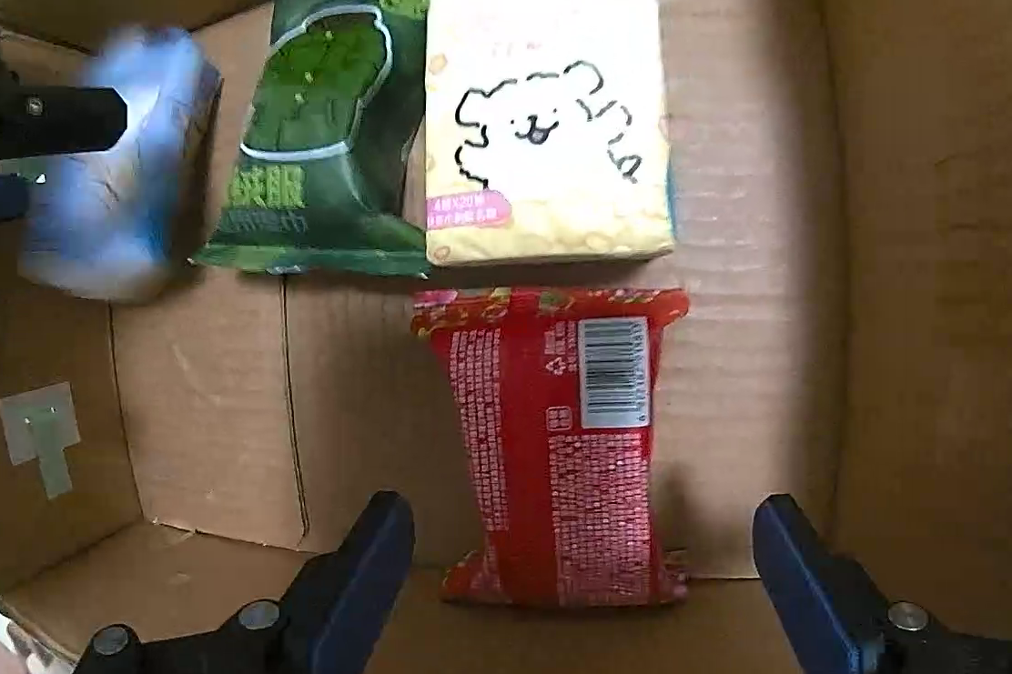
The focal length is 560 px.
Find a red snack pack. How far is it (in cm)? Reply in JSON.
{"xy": [562, 441], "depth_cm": 14.5}
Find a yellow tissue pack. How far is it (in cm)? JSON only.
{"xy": [545, 99], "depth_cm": 12.1}
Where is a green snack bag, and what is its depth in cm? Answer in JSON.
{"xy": [321, 119], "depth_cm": 13.1}
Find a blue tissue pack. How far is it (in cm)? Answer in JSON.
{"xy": [116, 163], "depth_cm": 15.4}
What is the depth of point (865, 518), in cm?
14.6
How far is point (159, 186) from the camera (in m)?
0.156
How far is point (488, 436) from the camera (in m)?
0.145
